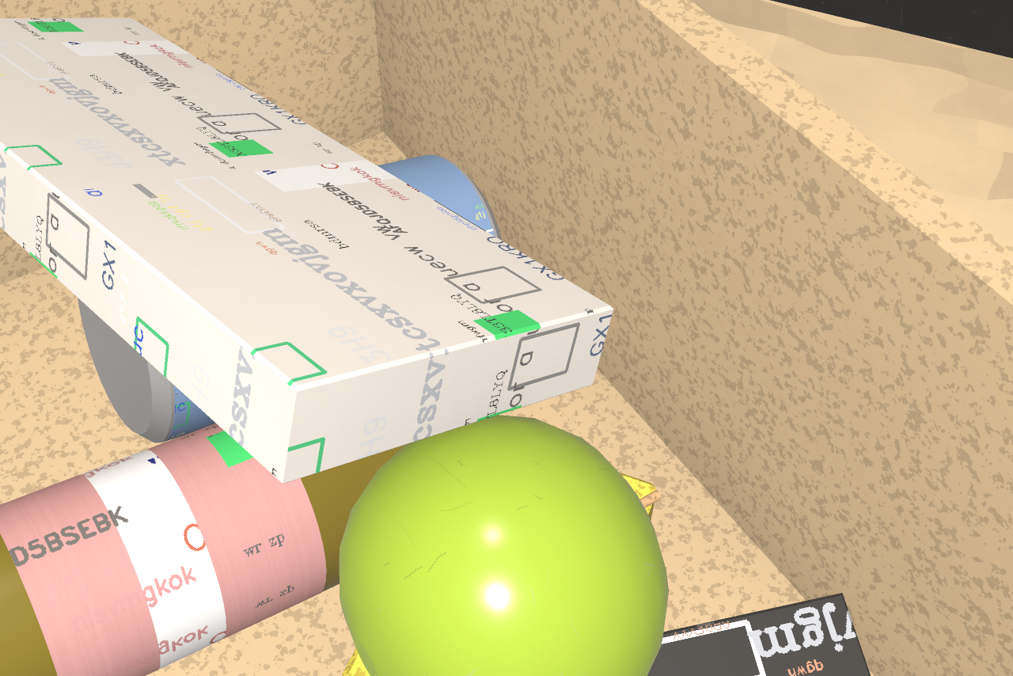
Prompt: Estimate the camera's range to the box near (x=268, y=255).
A) 8.2 centimetres B) 4.5 centimetres C) 15.0 centimetres D) 27.5 centimetres
Response: D

Prompt: how far is it the bottle near (x=165, y=556) to the box near (x=268, y=255)
A) 13.7 centimetres B) 9.2 centimetres
Response: B

Prompt: what's the real distance the point at (x=39, y=165) to the point at (x=986, y=308)
A) 6.7 centimetres B) 41.7 centimetres C) 22.7 centimetres D) 12.4 centimetres
Response: C

Prompt: farther from camera: the bottle near (x=165, y=556) than the point at (x=624, y=628)?
A) No B) Yes
Response: B

Prompt: distance camera the point at (x=840, y=539)
A) 37.7 centimetres B) 5.6 centimetres C) 19.9 centimetres D) 10.5 centimetres
Response: A

Prompt: Depth reading at the point at (x=986, y=308)?
A) 8.1 centimetres B) 52.7 centimetres C) 28.2 centimetres D) 15.1 centimetres
Response: C

Prompt: Determine whether the point at (x=866, y=608) is positioned at a distance of less than 21 centimetres from the camera.
A) No B) Yes
Response: A

Prompt: depth of the point at (x=39, y=165)
A) 29.3 centimetres B) 17.4 centimetres
Response: A

